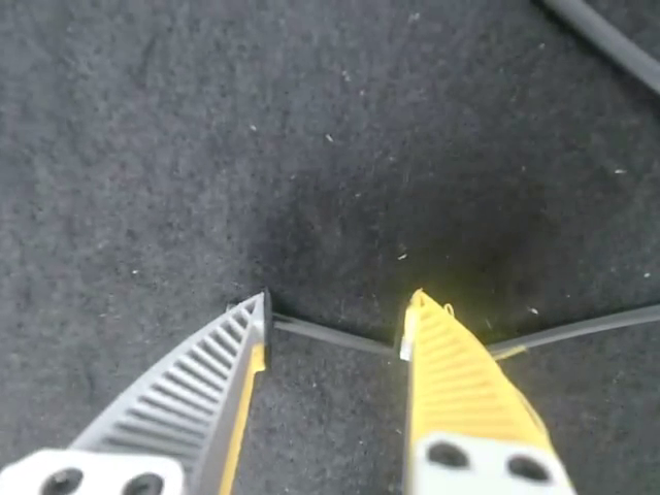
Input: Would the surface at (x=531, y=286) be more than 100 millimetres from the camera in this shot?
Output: yes
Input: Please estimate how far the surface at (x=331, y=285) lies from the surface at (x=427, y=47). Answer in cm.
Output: Roughly 6.1 centimetres in a straight line.
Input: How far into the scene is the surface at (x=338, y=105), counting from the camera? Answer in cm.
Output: I'd say 10.4 centimetres.
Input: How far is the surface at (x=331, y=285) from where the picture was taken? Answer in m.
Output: 0.123 metres, roughly.
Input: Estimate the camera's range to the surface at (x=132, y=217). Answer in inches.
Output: Depth: 4.5 inches.
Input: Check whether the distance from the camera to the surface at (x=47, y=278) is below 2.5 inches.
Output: no
